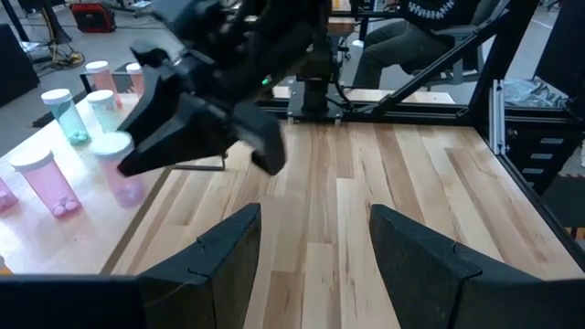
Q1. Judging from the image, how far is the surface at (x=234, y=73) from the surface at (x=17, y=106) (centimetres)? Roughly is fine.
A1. Close to 323 cm.

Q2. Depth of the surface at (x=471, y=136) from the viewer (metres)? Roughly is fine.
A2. Roughly 0.65 m.

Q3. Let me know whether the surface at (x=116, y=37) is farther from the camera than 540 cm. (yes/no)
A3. No

